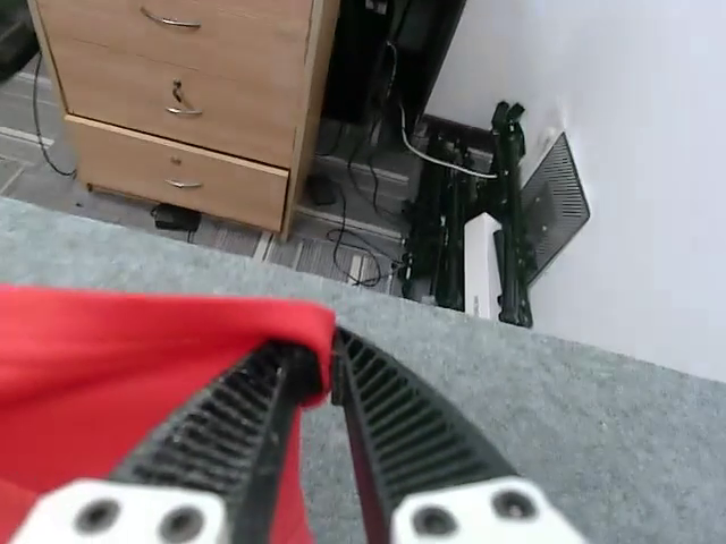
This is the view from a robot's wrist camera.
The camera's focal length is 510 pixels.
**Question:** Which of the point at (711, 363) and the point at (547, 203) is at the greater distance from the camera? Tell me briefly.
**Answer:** The point at (547, 203) is further.

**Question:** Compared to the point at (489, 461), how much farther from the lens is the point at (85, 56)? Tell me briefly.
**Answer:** About 84.2 cm.

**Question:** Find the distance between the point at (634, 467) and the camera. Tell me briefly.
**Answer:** Somewhere near 31.5 cm.

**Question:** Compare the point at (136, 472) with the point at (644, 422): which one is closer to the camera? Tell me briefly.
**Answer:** I'd say the point at (136, 472).

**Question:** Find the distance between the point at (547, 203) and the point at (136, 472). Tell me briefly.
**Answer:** Best guess: 117.0 cm.

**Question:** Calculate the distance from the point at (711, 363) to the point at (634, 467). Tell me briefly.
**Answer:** Close to 42.0 cm.

